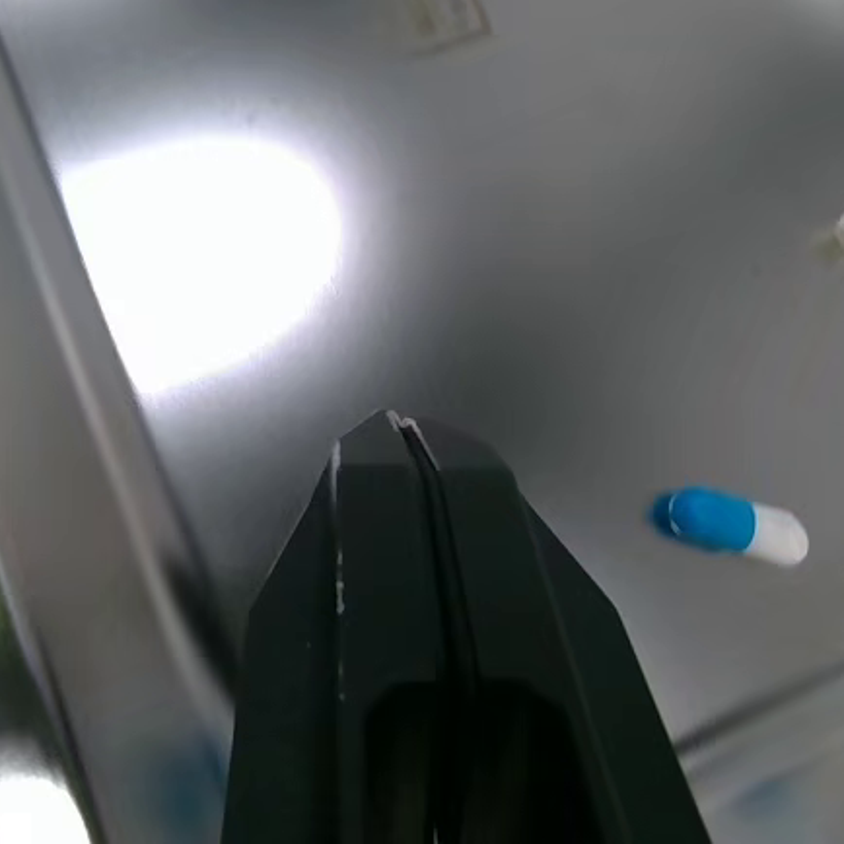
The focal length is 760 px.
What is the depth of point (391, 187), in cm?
12.7
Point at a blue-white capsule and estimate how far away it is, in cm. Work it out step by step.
Position in the image: (716, 522)
Endpoints: (656, 506), (807, 544)
Size in the image = √((807 - 656)² + (544 - 506)²) = 156 px
True size ≈ 2.5 cm
Distance from the camera = focal length · true size / size in the image = 760 · 2.5 / 156 = 12.2 cm
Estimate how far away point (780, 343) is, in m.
0.128
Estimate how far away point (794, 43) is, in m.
0.144
